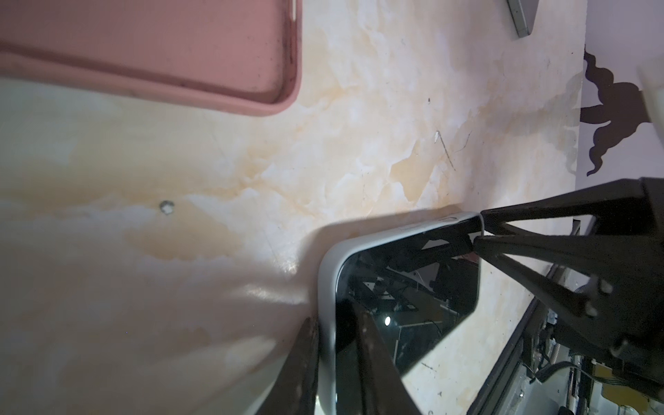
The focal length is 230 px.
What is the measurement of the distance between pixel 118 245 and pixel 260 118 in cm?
5.1

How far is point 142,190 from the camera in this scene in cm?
6.1

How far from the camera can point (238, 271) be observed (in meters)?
0.078

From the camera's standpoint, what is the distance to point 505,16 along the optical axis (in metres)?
0.198

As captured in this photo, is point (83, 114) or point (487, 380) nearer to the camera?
point (83, 114)

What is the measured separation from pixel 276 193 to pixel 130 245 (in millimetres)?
42

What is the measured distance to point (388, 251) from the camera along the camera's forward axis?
4.15 inches

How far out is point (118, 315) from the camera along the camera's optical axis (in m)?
0.060

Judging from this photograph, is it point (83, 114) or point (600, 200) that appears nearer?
point (83, 114)

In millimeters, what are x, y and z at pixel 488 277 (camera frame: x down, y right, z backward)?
(70, 144, -219)

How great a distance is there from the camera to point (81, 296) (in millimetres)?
56

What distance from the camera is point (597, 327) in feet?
0.423

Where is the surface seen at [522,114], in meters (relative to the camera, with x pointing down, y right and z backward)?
(-0.082, 0.196, -0.244)

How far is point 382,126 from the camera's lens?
0.116 metres

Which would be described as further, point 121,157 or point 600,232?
point 600,232

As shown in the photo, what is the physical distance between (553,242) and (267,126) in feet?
0.529

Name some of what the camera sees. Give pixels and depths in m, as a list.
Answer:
- pink case (162,46): 0.061 m
- pale phone case (325,287): 0.089 m

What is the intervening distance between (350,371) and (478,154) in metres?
0.173
